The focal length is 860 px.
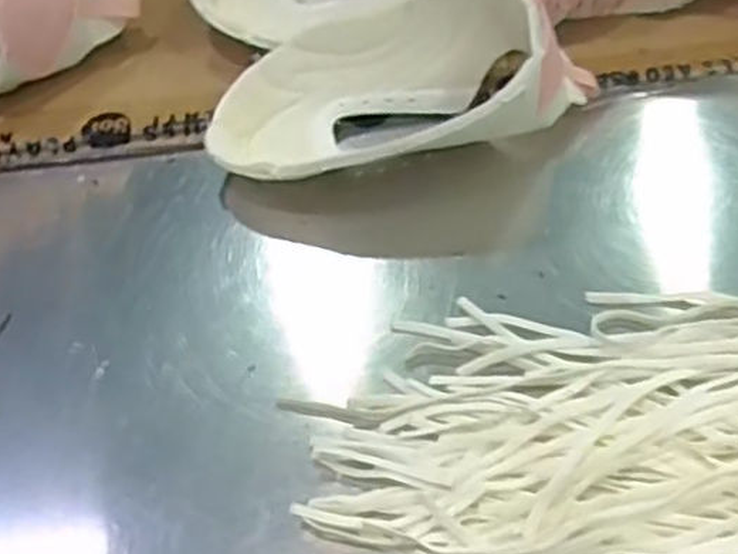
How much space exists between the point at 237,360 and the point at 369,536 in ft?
0.448

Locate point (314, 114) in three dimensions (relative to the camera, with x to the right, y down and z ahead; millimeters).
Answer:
(-38, -114, 609)

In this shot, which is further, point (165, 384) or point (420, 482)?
point (165, 384)

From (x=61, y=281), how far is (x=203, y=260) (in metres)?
0.089

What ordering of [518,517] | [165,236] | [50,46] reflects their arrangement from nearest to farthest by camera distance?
[518,517] → [165,236] → [50,46]

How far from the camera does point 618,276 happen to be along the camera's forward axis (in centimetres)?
51.3

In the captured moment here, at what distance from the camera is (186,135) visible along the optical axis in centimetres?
62.6

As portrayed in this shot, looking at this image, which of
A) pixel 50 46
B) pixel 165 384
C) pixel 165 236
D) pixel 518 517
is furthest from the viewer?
pixel 50 46

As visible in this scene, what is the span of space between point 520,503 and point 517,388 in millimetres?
67

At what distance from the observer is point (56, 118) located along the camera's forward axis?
0.635 m

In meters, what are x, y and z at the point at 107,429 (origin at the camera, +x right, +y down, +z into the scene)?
(-0.144, 0.084, 0.489)

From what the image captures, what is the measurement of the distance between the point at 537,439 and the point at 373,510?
0.090 metres

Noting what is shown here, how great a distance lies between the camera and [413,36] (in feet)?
1.980

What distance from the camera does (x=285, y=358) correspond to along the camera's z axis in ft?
1.639

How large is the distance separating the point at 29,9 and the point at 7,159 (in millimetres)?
106

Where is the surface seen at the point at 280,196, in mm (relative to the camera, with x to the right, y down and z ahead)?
(-59, -54, 583)

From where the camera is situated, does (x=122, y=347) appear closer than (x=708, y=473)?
No

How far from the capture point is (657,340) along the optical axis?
0.467 metres

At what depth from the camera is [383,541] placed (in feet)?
1.374

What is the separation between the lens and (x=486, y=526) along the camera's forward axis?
0.410 metres

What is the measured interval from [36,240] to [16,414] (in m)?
0.129

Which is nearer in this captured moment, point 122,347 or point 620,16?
point 122,347

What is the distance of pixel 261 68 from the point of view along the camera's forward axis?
0.604 metres
